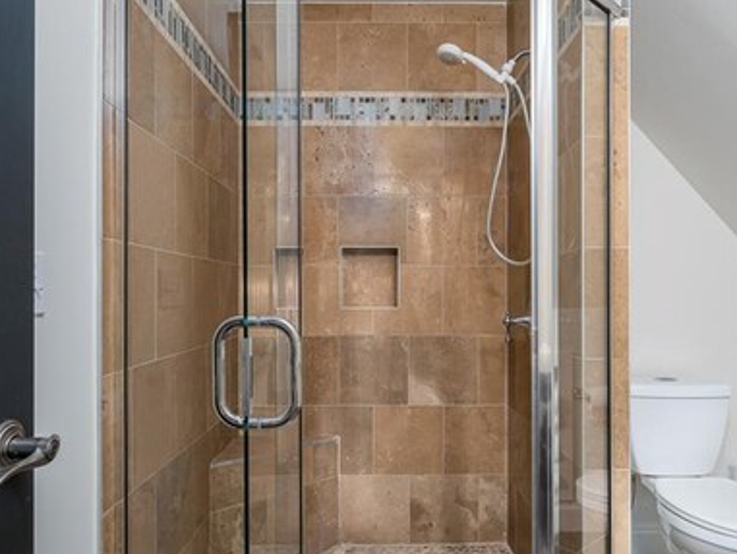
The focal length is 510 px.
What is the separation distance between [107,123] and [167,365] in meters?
0.53

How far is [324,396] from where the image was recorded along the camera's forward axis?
225cm

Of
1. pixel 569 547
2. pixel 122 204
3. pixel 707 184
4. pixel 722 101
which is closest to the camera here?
pixel 122 204

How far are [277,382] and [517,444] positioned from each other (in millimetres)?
1359

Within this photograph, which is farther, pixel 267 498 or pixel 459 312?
pixel 459 312

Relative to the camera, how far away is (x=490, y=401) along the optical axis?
2.22 m

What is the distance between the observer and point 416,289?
2269 millimetres

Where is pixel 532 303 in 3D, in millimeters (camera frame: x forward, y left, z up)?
(1327, -438, -72)

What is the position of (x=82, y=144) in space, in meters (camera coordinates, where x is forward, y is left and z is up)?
(1.00, 0.53, 0.25)

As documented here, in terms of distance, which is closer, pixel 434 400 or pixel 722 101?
pixel 722 101

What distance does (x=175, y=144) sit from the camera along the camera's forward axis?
124 centimetres

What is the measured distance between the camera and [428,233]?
227cm

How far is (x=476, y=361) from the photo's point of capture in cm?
224

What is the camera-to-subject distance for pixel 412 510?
220 cm

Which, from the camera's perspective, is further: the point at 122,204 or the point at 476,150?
the point at 476,150

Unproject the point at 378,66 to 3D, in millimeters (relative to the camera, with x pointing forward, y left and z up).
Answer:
(2303, -51, 918)

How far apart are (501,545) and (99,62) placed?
220cm

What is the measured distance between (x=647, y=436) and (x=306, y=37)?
7.16ft

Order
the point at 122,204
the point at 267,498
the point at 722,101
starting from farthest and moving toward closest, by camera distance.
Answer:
1. the point at 722,101
2. the point at 122,204
3. the point at 267,498

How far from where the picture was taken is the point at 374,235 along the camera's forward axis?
2275mm

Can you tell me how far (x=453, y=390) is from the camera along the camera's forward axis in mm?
2236

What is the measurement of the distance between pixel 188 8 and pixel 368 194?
1.14 meters

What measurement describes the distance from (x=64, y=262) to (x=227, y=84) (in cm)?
47
